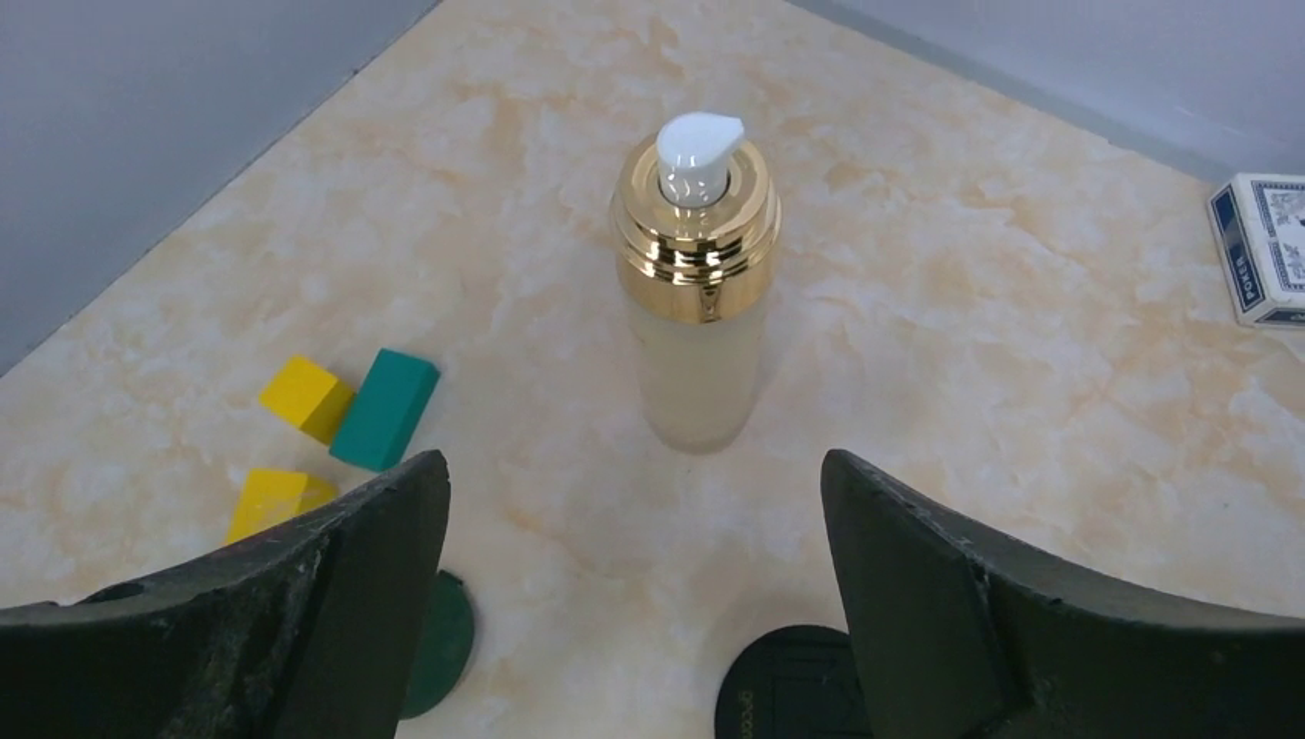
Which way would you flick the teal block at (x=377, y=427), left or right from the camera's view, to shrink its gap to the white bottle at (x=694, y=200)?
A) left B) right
B

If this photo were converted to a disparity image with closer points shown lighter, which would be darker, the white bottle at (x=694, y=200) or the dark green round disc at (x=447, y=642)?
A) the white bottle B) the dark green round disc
B

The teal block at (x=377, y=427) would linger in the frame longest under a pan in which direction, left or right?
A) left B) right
A

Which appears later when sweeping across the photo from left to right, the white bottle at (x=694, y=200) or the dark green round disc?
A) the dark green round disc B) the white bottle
B

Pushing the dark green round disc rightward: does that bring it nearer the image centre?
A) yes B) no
A

